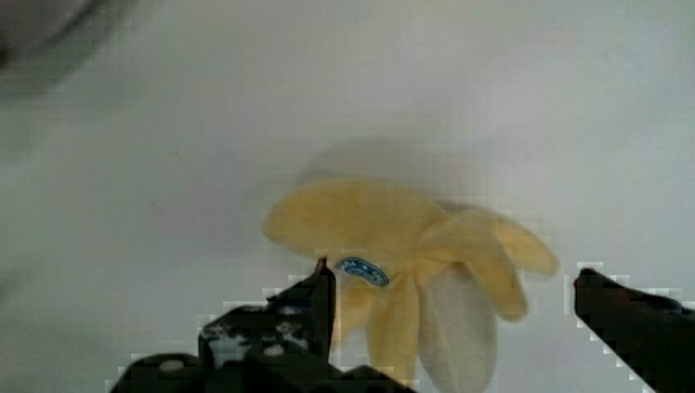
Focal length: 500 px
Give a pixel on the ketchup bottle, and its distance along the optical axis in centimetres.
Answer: I don't see the ketchup bottle anywhere in the frame.
